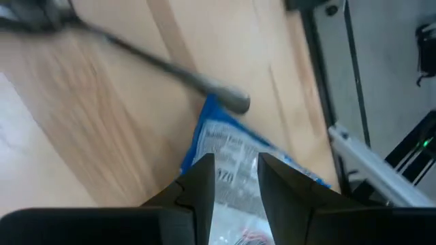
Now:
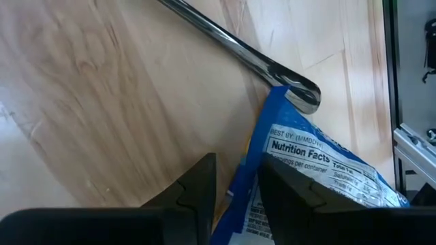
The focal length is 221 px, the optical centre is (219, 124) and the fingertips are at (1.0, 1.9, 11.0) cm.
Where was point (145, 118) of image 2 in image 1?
[115, 120]
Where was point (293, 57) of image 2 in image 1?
[223, 70]
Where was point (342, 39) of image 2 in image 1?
[267, 58]
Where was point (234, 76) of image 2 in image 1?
[179, 93]
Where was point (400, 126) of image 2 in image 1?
[335, 127]
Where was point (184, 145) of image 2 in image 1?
[143, 138]
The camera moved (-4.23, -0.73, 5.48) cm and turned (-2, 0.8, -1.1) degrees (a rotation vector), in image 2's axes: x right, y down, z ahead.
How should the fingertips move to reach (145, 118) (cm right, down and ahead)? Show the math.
In image 1: (115, 120)
Lens distortion: small
Corrected for the turn = (115, 120) rotated by (2, -0.8, 1.1) degrees = (111, 110)
Disparity in x = 111 - 145 = -34 px
Pixels from centre = 111 - 219 = -108 px
Depth = (focal length * move right - pixels from centre * move ahead) / disparity = (221 * (-4.23) - (-108) * 5.48) / (-34) = (-934.83 - (-591.84)) / (-34) = -342.99 / (-34) = 10.1 cm
Right of the camera = (x - centre x) * depth / focal length = (145 - 219) * 10.1 / 221 = -3.4 cm
Down from the camera = (y - centre y) * depth / focal length = (118 - 124) * 10.1 / 221 = -0.3 cm
From the fingertips = (right, down, depth) - fingertips = (-3.4, -0.3, 10.1) - (1.0, 1.9, 11.0) = (-4.4, -2.2, -0.9) cm
Would the fingertips close on that exact spot? no
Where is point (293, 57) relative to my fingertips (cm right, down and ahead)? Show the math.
In image 1: (223, 70)
Lens distortion: small
Corrected for the turn = (223, 70) rotated by (2, -0.8, 1.1) degrees = (221, 62)
Disparity in x = 221 - 293 = -72 px
Pixels from centre = 221 - 219 = 2 px
Depth = (focal length * move right - pixels from centre * move ahead) / disparity = (221 * (-4.23) - 2 * 5.48) / (-72) = (-934.83 - 10.96) / (-72) = -945.79 / (-72) = 13.1 cm
Right of the camera = (x - centre x) * depth / focal length = (293 - 219) * 13.1 / 221 = 4.4 cm
Down from the camera = (y - centre y) * depth / focal length = (57 - 124) * 13.1 / 221 = -4.0 cm
From the fingertips = (right, down, depth) - fingertips = (4.4, -4.0, 13.1) - (1.0, 1.9, 11.0) = (3.4, -5.9, 2.1) cm
Would the fingertips close on that exact spot? no
